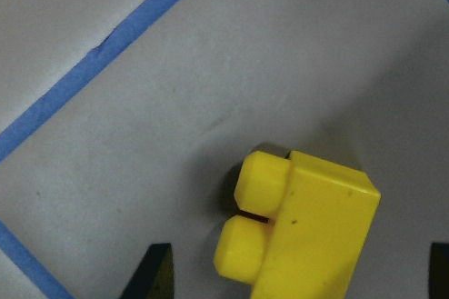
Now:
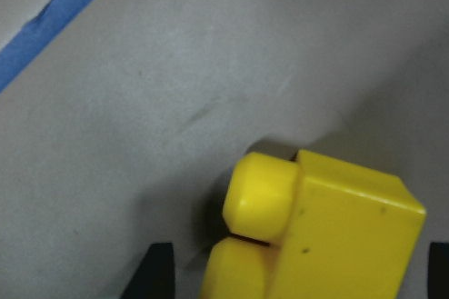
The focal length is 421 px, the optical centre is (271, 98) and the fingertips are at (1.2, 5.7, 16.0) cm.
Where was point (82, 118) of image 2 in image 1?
[128, 123]
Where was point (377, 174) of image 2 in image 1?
[349, 169]
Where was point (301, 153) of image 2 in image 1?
[293, 152]
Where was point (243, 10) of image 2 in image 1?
[252, 45]
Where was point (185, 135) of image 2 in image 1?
[206, 137]
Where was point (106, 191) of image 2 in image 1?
[144, 178]
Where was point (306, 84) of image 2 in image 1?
[298, 100]
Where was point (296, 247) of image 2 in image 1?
[287, 219]
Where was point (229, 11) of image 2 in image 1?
[242, 45]
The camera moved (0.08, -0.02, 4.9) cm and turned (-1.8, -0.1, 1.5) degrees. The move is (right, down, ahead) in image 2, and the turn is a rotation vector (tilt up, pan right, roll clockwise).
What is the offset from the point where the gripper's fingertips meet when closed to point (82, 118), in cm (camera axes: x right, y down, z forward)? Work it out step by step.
Same point in image 1: (128, 123)
Lens distortion: small
Without the rotation = (128, 123) rotated by (1.8, 0.1, -1.5) degrees = (130, 113)
Shift in x = 130 − 82 = 48 px
Pixels from centre = 130 − 271 = -141 px
Depth = (focal length × move right − pixels from centre × move ahead) ÷ shift = (421 × 0.08 − (-141) × 4.9) ÷ 48 = (33.68 − (-690.9)) ÷ 48 = 724.58 ÷ 48 = 15.1 cm
Right of the camera = (x − centre x) × depth ÷ focal length = (82 − 271) × 15.1 ÷ 421 = -6.8 cm
Down from the camera = (y − centre y) × depth ÷ focal length = (118 − 98) × 15.1 ÷ 421 = 0.7 cm
From the fingertips = (right, down, depth) − fingertips = (-6.8, 0.7, 15.1) − (1.2, 5.7, 16.0) = (-8.0, -5.0, -0.9) cm
Would the fingertips close on that exact spot? no
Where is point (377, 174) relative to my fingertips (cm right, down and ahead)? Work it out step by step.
Same point in image 1: (349, 169)
Lens distortion: small
Without the rotation = (349, 169) rotated by (1.8, 0.1, -1.5) degrees = (351, 153)
Shift in x = 351 − 377 = -26 px
Pixels from centre = 351 − 271 = 80 px
Depth = (focal length × move right − pixels from centre × move ahead) ÷ shift = (421 × 0.08 − 80 × 4.9) ÷ (-26) = (33.68 − 392) ÷ (-26) = -358.32 ÷ (-26) = 13.8 cm
Right of the camera = (x − centre x) × depth ÷ focal length = (377 − 271) × 13.8 ÷ 421 = 3.5 cm
Down from the camera = (y − centre y) × depth ÷ focal length = (174 − 98) × 13.8 ÷ 421 = 2.5 cm
From the fingertips = (right, down, depth) − fingertips = (3.5, 2.5, 13.8) − (1.2, 5.7, 16.0) = (2.3, -3.2, -2.2) cm
Would the fingertips close on that exact spot? no
